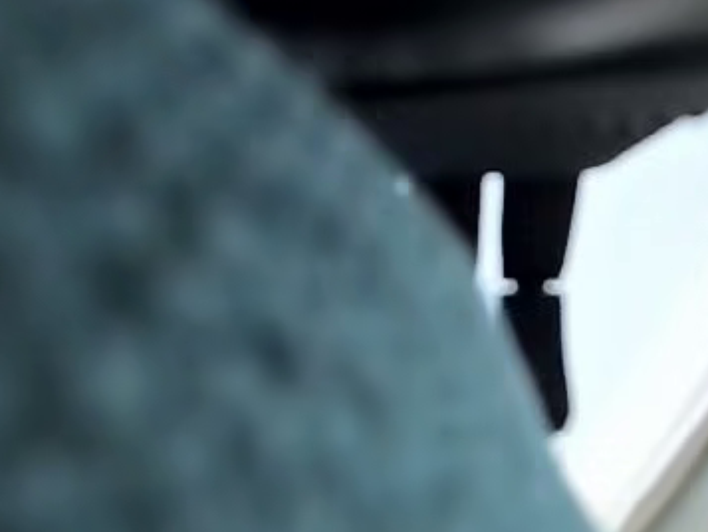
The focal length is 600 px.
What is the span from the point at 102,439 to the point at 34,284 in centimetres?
1.5

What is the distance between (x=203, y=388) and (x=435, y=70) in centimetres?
3.7

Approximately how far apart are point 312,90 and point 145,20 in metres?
0.016

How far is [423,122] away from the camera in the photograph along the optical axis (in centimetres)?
6.8

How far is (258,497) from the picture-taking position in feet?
0.161

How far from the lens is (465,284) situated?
71 mm

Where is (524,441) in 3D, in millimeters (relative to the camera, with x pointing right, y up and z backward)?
(19, -19, -63)

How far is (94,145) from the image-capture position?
6.1cm

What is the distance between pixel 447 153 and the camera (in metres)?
0.077

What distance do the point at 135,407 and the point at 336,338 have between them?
0.019m

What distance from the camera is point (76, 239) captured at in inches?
2.33

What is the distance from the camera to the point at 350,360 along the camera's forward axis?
55mm

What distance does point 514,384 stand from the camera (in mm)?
66

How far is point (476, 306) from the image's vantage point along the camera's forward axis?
6.9 centimetres

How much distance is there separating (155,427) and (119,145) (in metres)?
0.027

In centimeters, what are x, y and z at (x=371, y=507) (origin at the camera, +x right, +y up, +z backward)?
(0.2, -2.1, -5.2)

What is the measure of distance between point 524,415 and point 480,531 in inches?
0.55

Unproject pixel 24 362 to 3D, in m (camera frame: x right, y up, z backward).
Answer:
(-0.028, -0.008, -0.055)
